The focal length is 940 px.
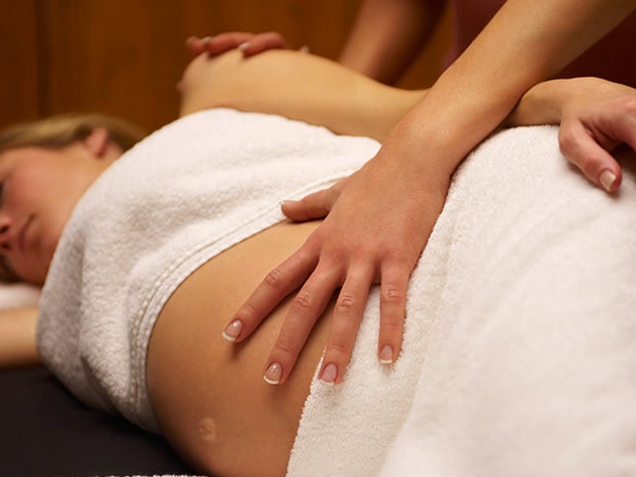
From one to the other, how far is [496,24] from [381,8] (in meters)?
0.74

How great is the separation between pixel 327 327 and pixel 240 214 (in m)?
0.21

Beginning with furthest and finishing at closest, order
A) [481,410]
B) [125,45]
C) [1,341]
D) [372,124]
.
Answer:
[125,45] → [1,341] → [372,124] → [481,410]

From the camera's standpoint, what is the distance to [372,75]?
151 cm

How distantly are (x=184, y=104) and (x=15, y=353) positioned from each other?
16.6 inches

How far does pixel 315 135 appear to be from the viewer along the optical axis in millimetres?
1003

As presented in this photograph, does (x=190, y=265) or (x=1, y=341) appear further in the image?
(x=1, y=341)

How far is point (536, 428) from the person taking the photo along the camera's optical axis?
540 millimetres

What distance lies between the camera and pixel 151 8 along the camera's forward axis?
277 cm

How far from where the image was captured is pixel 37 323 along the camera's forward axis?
1.12 meters

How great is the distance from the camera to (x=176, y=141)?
3.36ft

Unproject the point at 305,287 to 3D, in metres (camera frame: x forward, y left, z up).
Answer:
(0.75, 0.01, -0.04)

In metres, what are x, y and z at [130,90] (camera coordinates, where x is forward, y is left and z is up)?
(2.81, 0.55, 0.44)

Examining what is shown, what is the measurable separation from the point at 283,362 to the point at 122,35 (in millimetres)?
2221

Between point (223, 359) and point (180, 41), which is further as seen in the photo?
point (180, 41)

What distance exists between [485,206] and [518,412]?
199 mm

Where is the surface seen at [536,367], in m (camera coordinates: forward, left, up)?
(0.56, -0.13, -0.08)

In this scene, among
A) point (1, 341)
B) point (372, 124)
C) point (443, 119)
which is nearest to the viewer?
point (443, 119)

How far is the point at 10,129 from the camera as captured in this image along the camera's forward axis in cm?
153

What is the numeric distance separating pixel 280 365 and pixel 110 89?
7.24 feet

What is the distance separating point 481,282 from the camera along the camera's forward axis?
630 millimetres

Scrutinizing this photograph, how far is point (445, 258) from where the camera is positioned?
729 mm

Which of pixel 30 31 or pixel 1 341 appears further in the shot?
pixel 30 31
